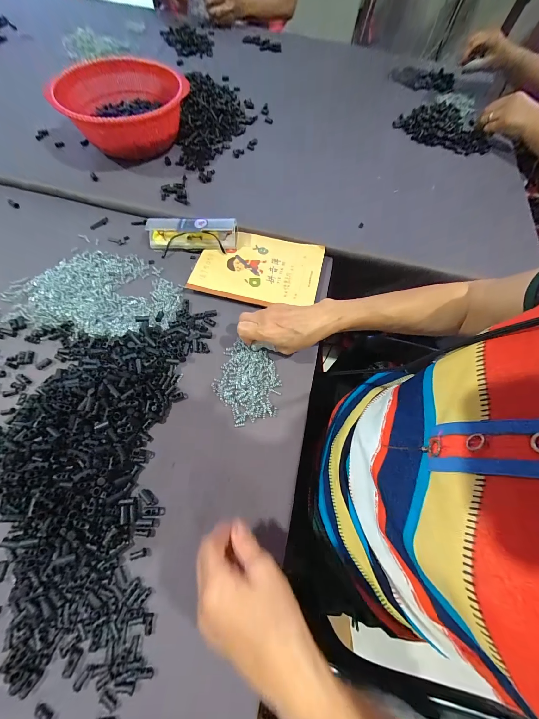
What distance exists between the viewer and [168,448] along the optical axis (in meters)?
0.331

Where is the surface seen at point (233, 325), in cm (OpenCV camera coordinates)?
(-5.8, -5.5, 40.7)

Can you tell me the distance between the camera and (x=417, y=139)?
0.614 meters

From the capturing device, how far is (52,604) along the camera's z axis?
0.257 m

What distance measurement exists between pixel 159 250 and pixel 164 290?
0.095 meters

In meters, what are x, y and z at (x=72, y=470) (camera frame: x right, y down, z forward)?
(-0.230, 0.129, 0.296)

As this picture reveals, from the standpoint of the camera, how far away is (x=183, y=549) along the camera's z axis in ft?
0.946

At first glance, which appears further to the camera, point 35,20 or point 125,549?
point 35,20

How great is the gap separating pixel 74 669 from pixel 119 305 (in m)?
0.420

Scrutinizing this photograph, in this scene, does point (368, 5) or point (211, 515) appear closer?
point (211, 515)

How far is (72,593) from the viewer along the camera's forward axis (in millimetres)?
262

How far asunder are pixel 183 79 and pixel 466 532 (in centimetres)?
82.4

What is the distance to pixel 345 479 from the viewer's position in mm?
311

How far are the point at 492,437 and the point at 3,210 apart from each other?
2.673 feet

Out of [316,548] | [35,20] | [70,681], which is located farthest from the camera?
[35,20]

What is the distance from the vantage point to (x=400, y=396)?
11.61 inches

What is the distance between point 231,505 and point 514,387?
300mm

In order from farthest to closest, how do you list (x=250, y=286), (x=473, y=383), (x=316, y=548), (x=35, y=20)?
(x=35, y=20)
(x=250, y=286)
(x=316, y=548)
(x=473, y=383)

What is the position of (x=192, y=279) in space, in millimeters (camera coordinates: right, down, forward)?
(-127, -132, 419)

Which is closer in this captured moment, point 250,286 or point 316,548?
point 316,548

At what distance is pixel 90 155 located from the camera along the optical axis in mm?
572

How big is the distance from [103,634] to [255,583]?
0.629 ft

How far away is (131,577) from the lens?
274 millimetres
